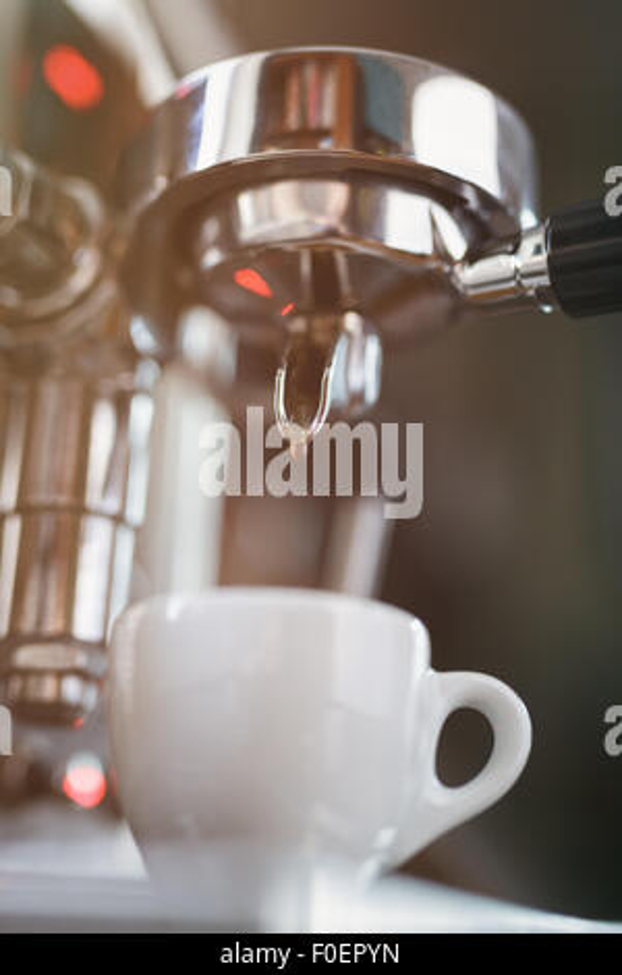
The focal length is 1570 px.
1. Which of the red indicator light at (73, 77) or the white ceramic cup at (293, 731) is the shorter distance from the camera?
a. the white ceramic cup b. the red indicator light
a
2. Estimate, in the real 3D scene, the distance from the white ceramic cup at (293, 731) to the red indicator light at (73, 77).
a. 8.4 cm b. 12.7 cm c. 19.1 cm d. 28.8 cm
c
3. How far is the cup handle at (494, 772) located from the cup rim at (274, 594)?
a. 5.9 cm b. 10.8 cm
a
4. If I drew a straight line from the spot at (125, 704) to the spot at (262, 266), how long would it be?
a. 6.1 cm b. 9.5 cm
b
